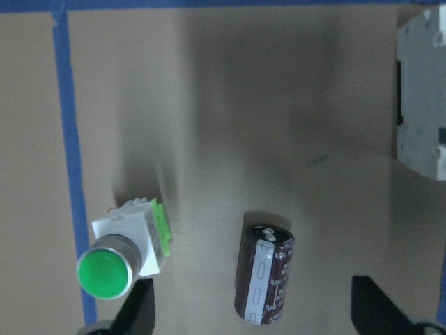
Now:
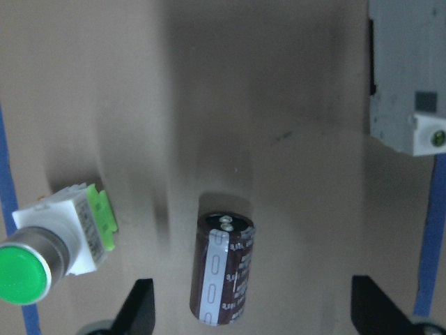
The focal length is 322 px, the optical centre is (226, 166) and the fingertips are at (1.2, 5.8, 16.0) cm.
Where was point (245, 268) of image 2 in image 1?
[285, 274]
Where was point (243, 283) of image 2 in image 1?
[283, 288]
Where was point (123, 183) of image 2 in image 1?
[178, 197]
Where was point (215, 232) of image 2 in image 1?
[262, 242]
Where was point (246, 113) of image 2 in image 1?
[286, 139]
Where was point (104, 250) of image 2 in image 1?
[163, 255]
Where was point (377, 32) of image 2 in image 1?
[404, 73]
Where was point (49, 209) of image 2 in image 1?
[124, 219]
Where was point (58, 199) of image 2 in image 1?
[130, 211]
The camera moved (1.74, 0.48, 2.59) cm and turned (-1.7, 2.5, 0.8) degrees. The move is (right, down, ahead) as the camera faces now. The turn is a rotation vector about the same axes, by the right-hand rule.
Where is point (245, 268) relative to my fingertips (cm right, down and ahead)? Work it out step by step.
In image 1: (285, 274)
Lens distortion: small
With the camera's turn undone = (285, 274) rotated by (1.7, -2.5, -0.8) degrees = (272, 262)
Shift in x = 272 - 245 = 27 px
Pixels from centre = 272 - 226 = 46 px
Depth = (focal length * move right - pixels from centre * move ahead) / shift = (322 * 1.74 - 46 * 2.59) / 27 = (560.28 - 119.14) / 27 = 441.14 / 27 = 16.3 cm
Right of the camera = (x - centre x) * depth / focal length = (245 - 226) * 16.3 / 322 = 1.0 cm
Down from the camera = (y - centre y) * depth / focal length = (268 - 166) * 16.3 / 322 = 5.2 cm
Offset = (right, down, depth) - fingertips = (1.0, 5.2, 16.3) - (1.2, 5.8, 16.0) = (-0.2, -0.6, 0.3) cm
If I closed now, would that point be between the fingertips? yes
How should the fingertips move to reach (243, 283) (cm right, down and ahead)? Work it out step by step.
In image 1: (283, 288)
Lens distortion: small
With the camera's turn undone = (283, 288) rotated by (1.7, -2.5, -0.8) degrees = (270, 276)
Shift in x = 270 - 243 = 27 px
Pixels from centre = 270 - 226 = 44 px
Depth = (focal length * move right - pixels from centre * move ahead) / shift = (322 * 1.74 - 44 * 2.59) / 27 = (560.28 - 113.96) / 27 = 446.32 / 27 = 16.5 cm
Right of the camera = (x - centre x) * depth / focal length = (243 - 226) * 16.5 / 322 = 0.9 cm
Down from the camera = (y - centre y) * depth / focal length = (283 - 166) * 16.5 / 322 = 6.0 cm
Offset = (right, down, depth) - fingertips = (0.9, 6.0, 16.5) - (1.2, 5.8, 16.0) = (-0.3, 0.2, 0.5) cm
If I closed now, would that point be between the fingertips? yes
